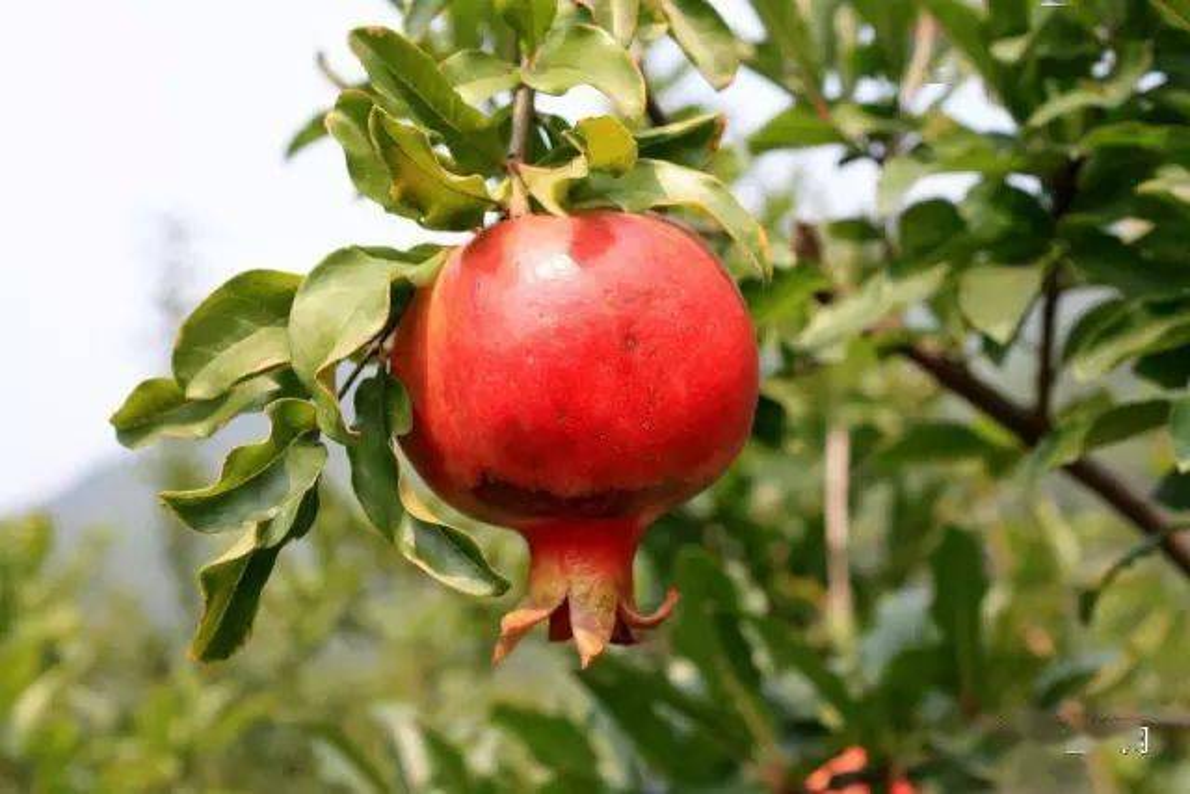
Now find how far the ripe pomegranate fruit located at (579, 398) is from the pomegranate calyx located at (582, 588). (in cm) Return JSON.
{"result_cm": 5.4}
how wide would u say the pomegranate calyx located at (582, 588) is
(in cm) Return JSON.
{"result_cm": 4.6}
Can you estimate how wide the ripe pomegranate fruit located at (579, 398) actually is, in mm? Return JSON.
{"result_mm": 80}
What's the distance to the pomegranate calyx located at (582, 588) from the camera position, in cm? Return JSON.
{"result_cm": 56.7}
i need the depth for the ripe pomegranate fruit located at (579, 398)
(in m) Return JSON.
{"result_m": 0.538}
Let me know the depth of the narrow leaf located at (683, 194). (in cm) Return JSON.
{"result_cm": 57.3}
